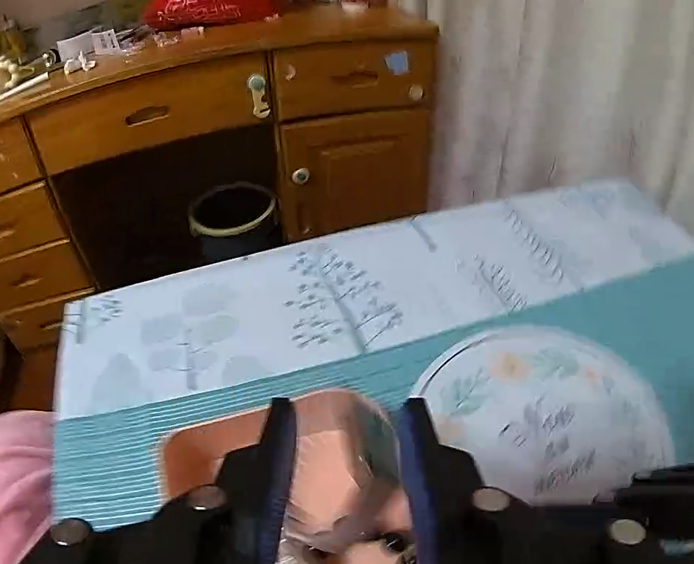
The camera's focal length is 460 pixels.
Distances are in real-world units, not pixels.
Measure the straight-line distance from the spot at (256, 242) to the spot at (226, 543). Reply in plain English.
Somewhere around 44.2 in.
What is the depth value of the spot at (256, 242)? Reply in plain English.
Somewhere near 45.9 in.
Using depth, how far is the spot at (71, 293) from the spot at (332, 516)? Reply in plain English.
approx 39.4 in
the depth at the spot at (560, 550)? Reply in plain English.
The camera is 2.5 in from the spot at (560, 550).
